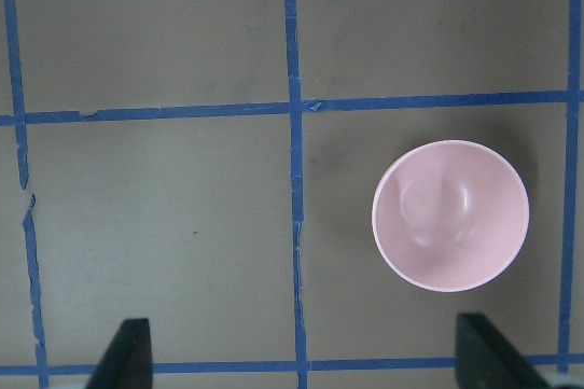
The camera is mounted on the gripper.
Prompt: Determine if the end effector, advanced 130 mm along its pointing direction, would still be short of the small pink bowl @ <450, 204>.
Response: yes

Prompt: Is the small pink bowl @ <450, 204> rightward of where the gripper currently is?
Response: yes

